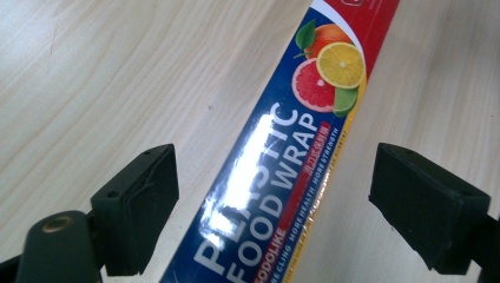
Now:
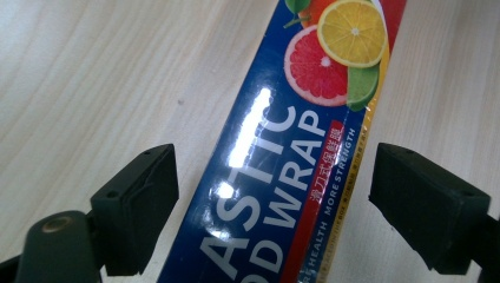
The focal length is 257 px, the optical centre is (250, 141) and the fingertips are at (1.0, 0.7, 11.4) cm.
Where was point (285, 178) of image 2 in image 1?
[287, 156]
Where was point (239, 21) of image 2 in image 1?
[260, 51]
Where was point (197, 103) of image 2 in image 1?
[222, 109]
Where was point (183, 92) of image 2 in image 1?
[212, 100]
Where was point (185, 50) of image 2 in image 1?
[217, 69]
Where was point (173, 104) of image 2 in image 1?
[204, 108]
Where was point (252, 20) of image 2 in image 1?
[270, 52]
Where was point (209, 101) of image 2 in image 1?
[232, 109]
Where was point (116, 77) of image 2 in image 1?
[163, 84]
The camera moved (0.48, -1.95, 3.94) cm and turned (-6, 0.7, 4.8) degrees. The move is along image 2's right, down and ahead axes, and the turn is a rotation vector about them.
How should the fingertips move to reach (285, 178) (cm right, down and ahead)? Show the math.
Match in image 1: (287, 156)
Lens distortion: small
With the camera's turn undone = (287, 156) rotated by (6, -0.7, -4.8) degrees = (284, 126)
Disparity in y = 126 - 178 = -52 px
Pixels from centre = 126 - 141 = -15 px
Depth = (focal length × move down - pixels from centre × move ahead) / disparity = (257 × (-1.95) - (-15) × 3.94) / (-52) = (-501.15 - (-59.1)) / (-52) = -442.05 / (-52) = 8.5 cm
Right of the camera = (x - centre x) × depth / focal length = (285 - 250) × 8.5 / 257 = 1.2 cm
Down from the camera = (y - centre y) × depth / focal length = (178 - 141) × 8.5 / 257 = 1.2 cm
From the fingertips = (right, down, depth) - fingertips = (1.2, 1.2, 8.5) - (1.0, 0.7, 11.4) = (0.2, 0.5, -2.9) cm
Between the fingers? maybe
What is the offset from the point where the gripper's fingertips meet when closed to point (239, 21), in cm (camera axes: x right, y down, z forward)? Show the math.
Match in image 1: (260, 51)
Lens distortion: small
With the camera's turn undone = (260, 51) rotated by (6, -0.7, -4.8) degrees = (248, 19)
Disparity in x = 248 - 239 = 9 px, too small to triangulate
Estimated depth ≈ 15.5 cm
Right of the camera = (x - centre x) × depth / focal length = (239 - 250) × 15.5 / 257 = -0.7 cm
Down from the camera = (y - centre y) × depth / focal length = (21 - 141) × 15.5 / 257 = -7.2 cm
From the fingertips = (right, down, depth) - fingertips = (-0.7, -7.2, 15.5) - (1.0, 0.7, 11.4) = (-1.7, -7.9, 4.1) cm
Between the fingers? no
